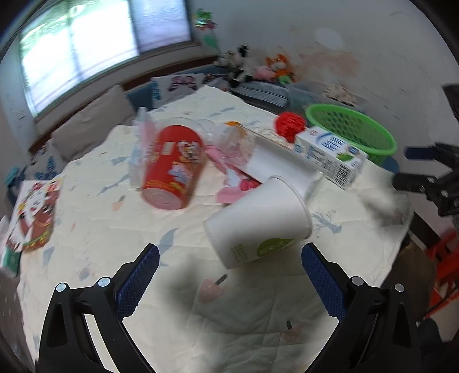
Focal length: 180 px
distance the green perforated basket at (364, 132) and the white paper cup at (271, 218)
Report lengths in cm. A rough figure will do. Tell me briefly.

Around 53 cm.

Length of the white paper cup (longest side), in cm? A rough figure will do. Tell me briefly.

8 cm end to end.

What width must the gripper clear to close on the white paper cup, in cm? A rough figure will do. Tell me briefly.

Around 6 cm, I'd say.

How far away from the viewer does the green perforated basket sit, in cm? A rough figure will do. Tell me briefly.

About 41 cm from the camera.

